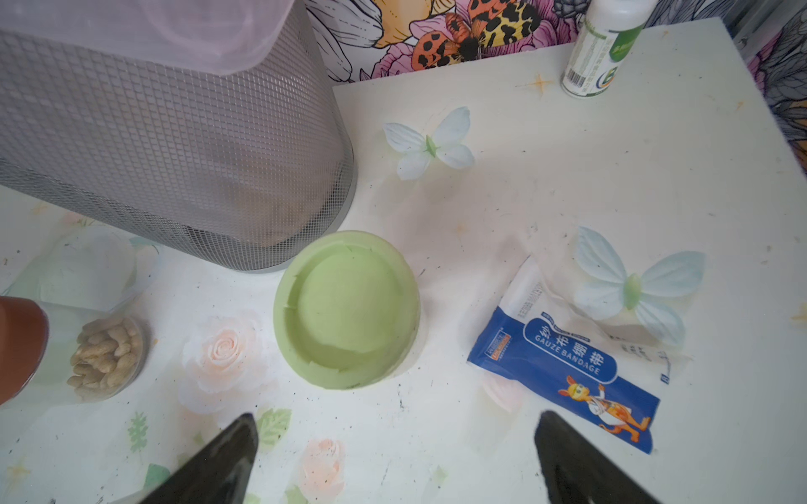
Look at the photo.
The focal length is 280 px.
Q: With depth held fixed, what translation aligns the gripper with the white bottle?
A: right: 0.190 m; up: 0.139 m
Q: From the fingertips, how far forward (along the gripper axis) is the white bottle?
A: approximately 0.266 m
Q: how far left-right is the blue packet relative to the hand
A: right: 0.125 m
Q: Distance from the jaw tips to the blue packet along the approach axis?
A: approximately 0.095 m
